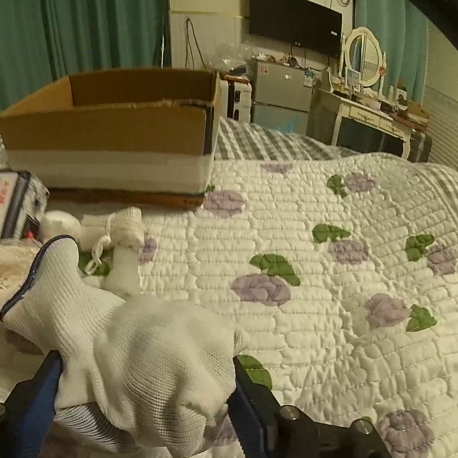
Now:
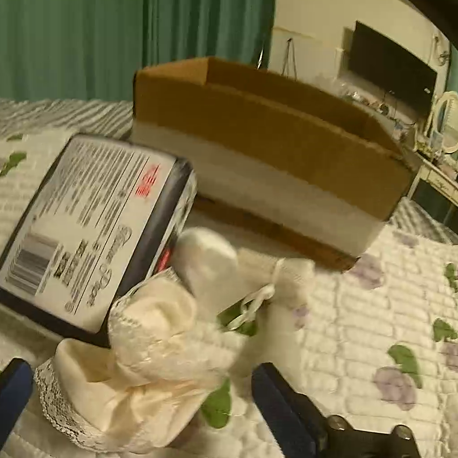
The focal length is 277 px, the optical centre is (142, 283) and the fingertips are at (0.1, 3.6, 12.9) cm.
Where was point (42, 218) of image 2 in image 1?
out of view
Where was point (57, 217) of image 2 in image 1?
out of view
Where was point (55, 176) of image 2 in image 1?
out of view
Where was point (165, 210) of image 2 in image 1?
[17, 207]
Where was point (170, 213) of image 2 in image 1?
[19, 208]
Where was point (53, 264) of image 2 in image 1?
out of view
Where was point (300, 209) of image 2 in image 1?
[132, 173]
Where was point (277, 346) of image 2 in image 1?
[117, 277]
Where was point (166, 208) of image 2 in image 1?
[17, 205]
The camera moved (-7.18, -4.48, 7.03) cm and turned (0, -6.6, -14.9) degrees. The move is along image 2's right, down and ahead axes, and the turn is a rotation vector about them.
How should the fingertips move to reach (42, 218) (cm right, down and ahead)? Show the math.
Same point in image 1: out of view, so can't triangulate
Depth by eye ~ 14.3 cm
Right of the camera ~ -5.6 cm
Down from the camera ~ -3.6 cm
From the fingertips = (right, down, depth) - fingertips = (-5.6, -3.6, 14.3) - (0.1, 3.6, 12.9) = (-5.7, -7.2, 1.4) cm
Is that point where the fingertips would close? no
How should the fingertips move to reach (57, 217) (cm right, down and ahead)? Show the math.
Same point in image 1: out of view, so can't triangulate
Depth by eye ~ 14.1 cm
Right of the camera ~ -4.6 cm
Down from the camera ~ -3.5 cm
From the fingertips = (right, down, depth) - fingertips = (-4.6, -3.5, 14.1) - (0.1, 3.6, 12.9) = (-4.7, -7.1, 1.2) cm
Is that point where the fingertips would close? no
